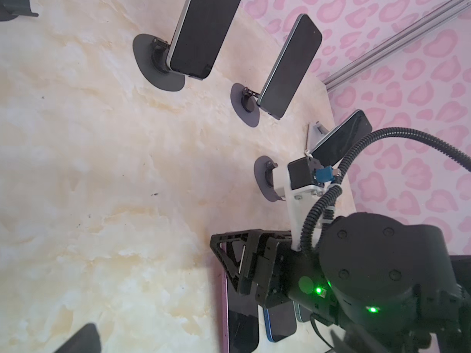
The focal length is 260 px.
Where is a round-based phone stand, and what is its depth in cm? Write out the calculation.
Pixel: (265, 165)
Edge pixels: (264, 156), (269, 200)
Span in the image = √((269 − 264)² + (200 − 156)²) = 44 px
Actual span ≈ 8.3 cm
Distance from the camera = focal length × actual span / span in the image = 260 × 8.3 / 44 = 49.0 cm
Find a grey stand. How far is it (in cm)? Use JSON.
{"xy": [150, 48], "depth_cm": 36.7}
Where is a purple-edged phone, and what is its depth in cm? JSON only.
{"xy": [240, 309], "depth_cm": 34.5}
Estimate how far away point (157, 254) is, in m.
0.29
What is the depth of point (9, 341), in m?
0.19
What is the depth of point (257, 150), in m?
0.49
